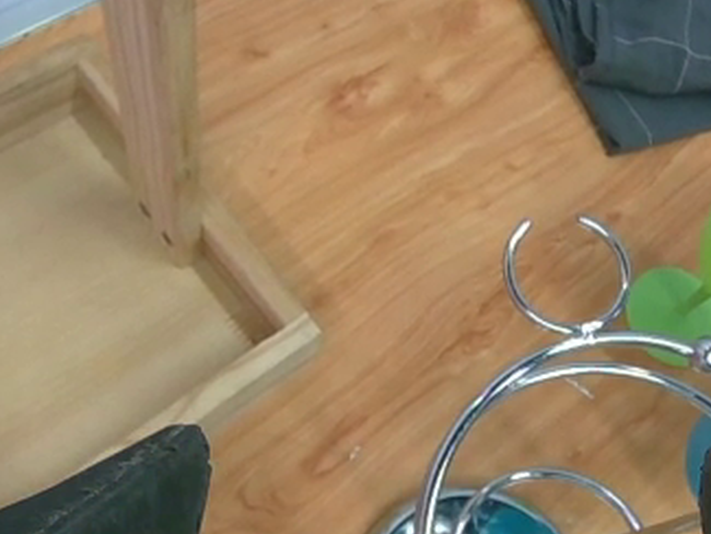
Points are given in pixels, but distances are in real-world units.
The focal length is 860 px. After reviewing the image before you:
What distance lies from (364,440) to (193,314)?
0.13 metres

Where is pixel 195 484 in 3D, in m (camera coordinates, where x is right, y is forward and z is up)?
(-0.027, 0.146, -0.037)

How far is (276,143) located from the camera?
1.962 feet

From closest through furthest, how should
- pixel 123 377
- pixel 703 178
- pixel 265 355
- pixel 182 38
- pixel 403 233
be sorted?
1. pixel 182 38
2. pixel 265 355
3. pixel 123 377
4. pixel 403 233
5. pixel 703 178

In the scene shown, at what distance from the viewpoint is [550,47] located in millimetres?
668

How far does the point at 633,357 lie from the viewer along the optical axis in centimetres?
57.1

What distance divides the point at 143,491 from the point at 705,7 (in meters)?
0.65

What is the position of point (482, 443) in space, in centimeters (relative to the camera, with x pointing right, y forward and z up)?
(8.0, 53.1, -11.2)

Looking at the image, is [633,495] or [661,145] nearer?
[633,495]

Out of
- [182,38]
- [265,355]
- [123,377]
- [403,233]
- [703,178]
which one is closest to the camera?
[182,38]

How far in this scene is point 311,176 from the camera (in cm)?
59.2

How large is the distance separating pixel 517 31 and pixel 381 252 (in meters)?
0.22

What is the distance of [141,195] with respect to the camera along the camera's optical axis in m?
0.53

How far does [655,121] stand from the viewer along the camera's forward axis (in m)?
0.64

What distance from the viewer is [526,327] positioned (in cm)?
56.8

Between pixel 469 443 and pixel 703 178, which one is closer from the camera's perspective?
pixel 469 443

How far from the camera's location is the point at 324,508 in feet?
1.65

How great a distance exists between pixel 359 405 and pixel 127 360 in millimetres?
140

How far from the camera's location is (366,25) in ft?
2.13

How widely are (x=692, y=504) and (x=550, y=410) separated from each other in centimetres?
11.4

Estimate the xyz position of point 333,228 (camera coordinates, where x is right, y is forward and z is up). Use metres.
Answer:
(-0.013, 0.578, 0.024)

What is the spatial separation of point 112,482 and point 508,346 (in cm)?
46.4

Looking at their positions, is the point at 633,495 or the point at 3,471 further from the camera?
the point at 633,495
